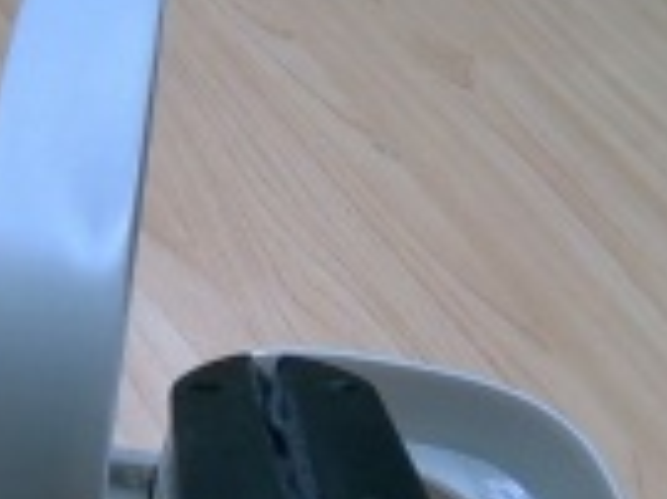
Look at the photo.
Prompt: From where this photo was taken, how far away is the spot at pixel (437, 279) in centimeters? No need to be exact. Digits only.
Response: 37

Prompt: Camera distance of the spot at pixel (348, 145) in centimeters? No need to be exact. Digits only.
Response: 42

Prompt: Along the camera's depth axis, how much farther is the spot at pixel (348, 333) than the spot at pixel (91, 37) in centimeters? No need to be exact. Digits only.
Response: 25

Prompt: Not the pixel distance, the real one: how far is the spot at pixel (91, 37) from the spot at pixel (377, 313) in centimeters? No need to be exact. Digits only.
Response: 26

Prompt: From where this photo was taken, how far away is the spot at pixel (377, 313) in centimeters? No need to be exact. Digits only.
Response: 35

Prompt: Which is nearest the camera out of the spot at pixel (200, 338) and the spot at pixel (442, 264)?
Response: spot at pixel (200, 338)

